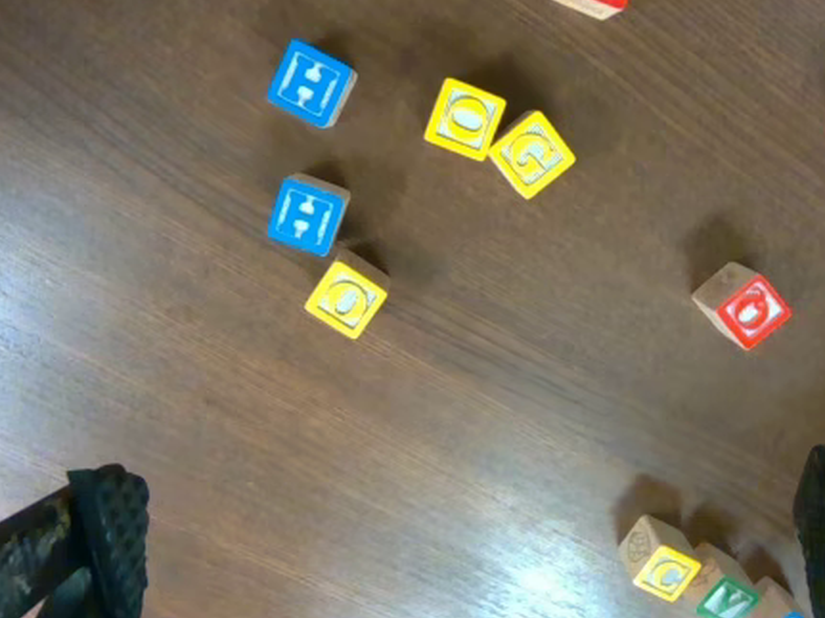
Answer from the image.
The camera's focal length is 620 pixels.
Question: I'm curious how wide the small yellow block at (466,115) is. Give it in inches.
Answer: 1.2 inches

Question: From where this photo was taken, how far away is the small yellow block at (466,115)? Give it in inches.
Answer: 11.3 inches

